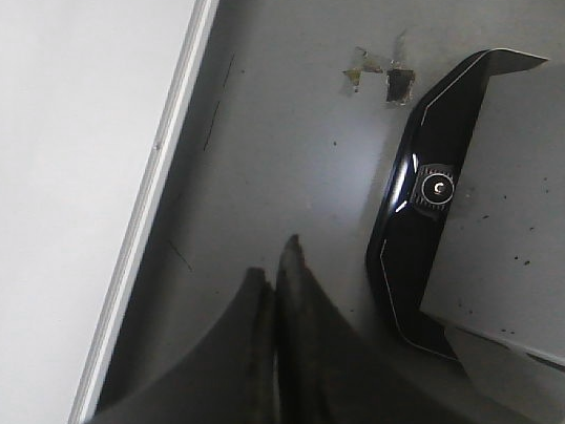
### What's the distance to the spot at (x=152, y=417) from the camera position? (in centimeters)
Its depth is about 6.0 cm.

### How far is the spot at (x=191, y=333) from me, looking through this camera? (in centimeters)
101.7 cm.

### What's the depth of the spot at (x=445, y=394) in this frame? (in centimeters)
It's 92.7 cm away.

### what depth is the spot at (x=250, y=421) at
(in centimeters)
That's 6.2 cm.

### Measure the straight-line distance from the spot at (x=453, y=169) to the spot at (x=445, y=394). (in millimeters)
Straight line: 402 mm.

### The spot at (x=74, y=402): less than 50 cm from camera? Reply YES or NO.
YES

